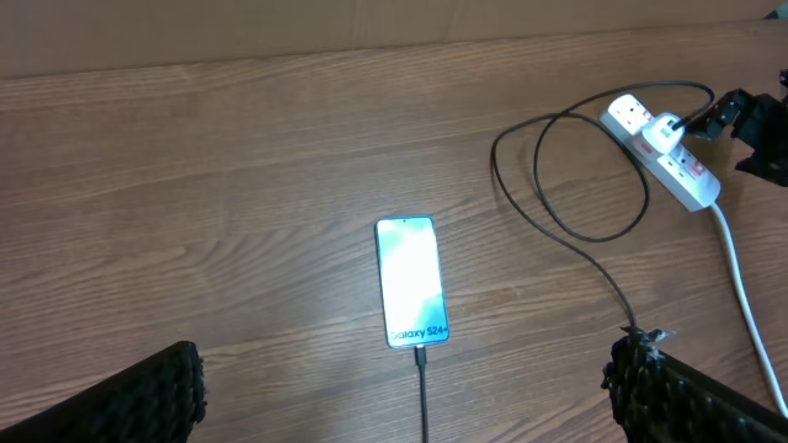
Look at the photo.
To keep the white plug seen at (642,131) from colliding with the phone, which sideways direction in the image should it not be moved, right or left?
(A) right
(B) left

(B) left

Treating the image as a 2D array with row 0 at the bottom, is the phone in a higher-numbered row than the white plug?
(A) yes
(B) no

(B) no

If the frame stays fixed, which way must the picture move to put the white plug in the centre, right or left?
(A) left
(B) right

(A) left

